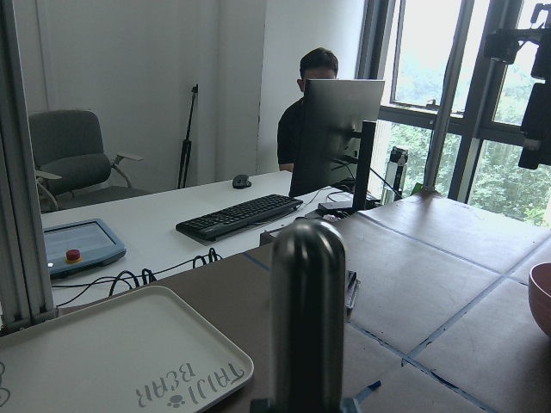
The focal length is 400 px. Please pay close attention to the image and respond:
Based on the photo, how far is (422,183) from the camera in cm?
139.1

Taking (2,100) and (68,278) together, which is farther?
(68,278)

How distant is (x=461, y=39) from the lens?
1175 mm

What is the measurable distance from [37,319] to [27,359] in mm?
69

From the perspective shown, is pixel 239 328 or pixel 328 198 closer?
pixel 239 328

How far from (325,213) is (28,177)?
3.197 feet

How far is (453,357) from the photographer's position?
1.948ft

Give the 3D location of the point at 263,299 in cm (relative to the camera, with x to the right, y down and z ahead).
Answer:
(-2.2, 15.9, 69.7)

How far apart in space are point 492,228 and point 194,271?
2.742 feet

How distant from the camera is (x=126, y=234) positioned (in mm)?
1129

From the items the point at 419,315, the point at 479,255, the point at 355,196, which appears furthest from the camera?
the point at 355,196

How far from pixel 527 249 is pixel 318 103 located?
2.109 ft

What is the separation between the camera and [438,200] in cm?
130.9

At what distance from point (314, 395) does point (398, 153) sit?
4.458 feet

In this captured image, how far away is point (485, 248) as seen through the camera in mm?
981

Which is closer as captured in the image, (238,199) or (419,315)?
(419,315)

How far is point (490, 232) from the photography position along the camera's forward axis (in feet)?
3.529

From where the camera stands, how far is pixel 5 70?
0.466 meters

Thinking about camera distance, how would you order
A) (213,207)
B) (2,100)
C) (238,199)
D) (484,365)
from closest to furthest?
(2,100), (484,365), (213,207), (238,199)

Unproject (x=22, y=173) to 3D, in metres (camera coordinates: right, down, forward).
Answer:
(-0.326, -0.046, 0.514)

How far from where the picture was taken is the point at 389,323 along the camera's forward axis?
26.00 inches

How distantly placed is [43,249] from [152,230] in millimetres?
611

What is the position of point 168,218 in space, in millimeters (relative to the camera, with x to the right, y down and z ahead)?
(-336, 32, 1251)
